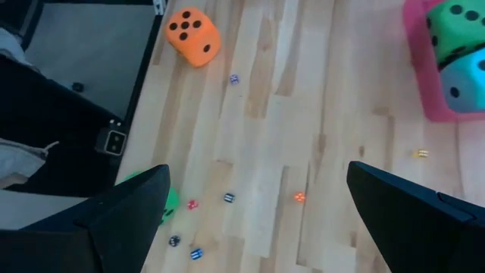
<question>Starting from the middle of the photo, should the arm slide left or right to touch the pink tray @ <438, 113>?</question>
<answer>right</answer>
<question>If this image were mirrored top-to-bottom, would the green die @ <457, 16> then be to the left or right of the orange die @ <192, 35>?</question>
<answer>right</answer>
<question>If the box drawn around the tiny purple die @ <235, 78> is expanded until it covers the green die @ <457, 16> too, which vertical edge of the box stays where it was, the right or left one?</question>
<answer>left</answer>
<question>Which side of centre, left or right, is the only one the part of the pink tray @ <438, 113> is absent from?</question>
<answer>left</answer>
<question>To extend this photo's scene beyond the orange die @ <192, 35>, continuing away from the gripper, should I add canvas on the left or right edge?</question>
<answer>left</answer>
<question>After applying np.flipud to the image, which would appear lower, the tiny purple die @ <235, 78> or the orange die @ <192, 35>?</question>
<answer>the orange die</answer>
